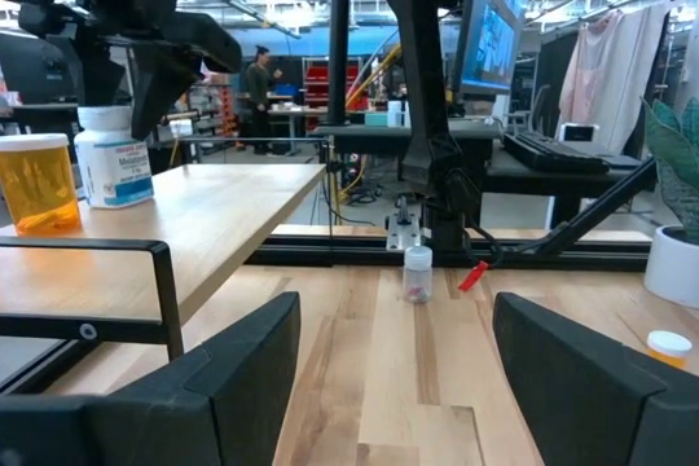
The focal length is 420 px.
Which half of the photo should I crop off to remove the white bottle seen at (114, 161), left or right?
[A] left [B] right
A

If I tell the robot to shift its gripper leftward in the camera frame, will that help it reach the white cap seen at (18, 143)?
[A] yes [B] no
A

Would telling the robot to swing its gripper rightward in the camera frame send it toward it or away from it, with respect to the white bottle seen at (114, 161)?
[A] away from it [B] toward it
A

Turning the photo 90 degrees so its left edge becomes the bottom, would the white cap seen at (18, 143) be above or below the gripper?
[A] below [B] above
A

